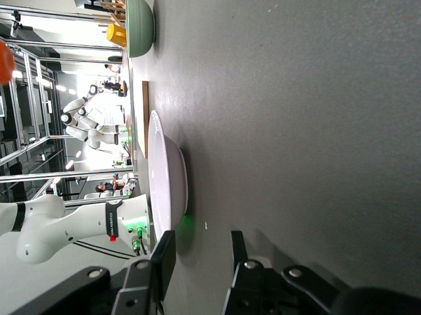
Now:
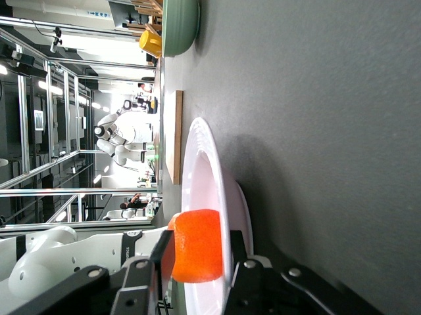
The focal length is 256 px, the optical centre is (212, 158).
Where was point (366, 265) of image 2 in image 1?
[212, 168]
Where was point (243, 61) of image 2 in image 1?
[178, 74]
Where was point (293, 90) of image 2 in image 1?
[194, 96]
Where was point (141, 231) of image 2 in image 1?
[121, 200]
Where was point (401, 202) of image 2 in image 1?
[216, 142]
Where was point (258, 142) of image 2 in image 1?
[185, 123]
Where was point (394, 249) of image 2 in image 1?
[215, 159]
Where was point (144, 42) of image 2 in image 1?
[110, 35]
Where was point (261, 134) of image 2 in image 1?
[186, 118]
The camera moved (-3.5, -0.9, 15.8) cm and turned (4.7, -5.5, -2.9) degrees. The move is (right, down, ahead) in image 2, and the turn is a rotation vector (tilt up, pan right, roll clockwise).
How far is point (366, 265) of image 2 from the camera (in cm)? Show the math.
Match in image 1: (212, 168)
Lens distortion: small
Corrected for the turn = (212, 168) rotated by (-4.7, 5.5, 2.9) degrees = (236, 190)
Parallax in x = 236 − 366 = -130 px
Pixels from centre = 236 − 212 = 24 px
Depth = (focal length × move right − pixels from centre × move ahead) / parallax = (256 × (-3.5) − 24 × 15.8) / (-130) = (-896 − 379.2) / (-130) = -1275.2 / (-130) = 9.8 cm
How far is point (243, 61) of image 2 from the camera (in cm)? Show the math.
Match in image 1: (178, 74)
Lens distortion: small
Corrected for the turn = (178, 74) rotated by (-4.7, 5.5, 2.9) degrees = (207, 96)
Parallax in x = 207 − 243 = -36 px
Pixels from centre = 207 − 212 = -5 px
Depth = (focal length × move right − pixels from centre × move ahead) / parallax = (256 × (-3.5) − (-5) × 15.8) / (-36) = (-896 − (-79)) / (-36) = -817 / (-36) = 22.7 cm
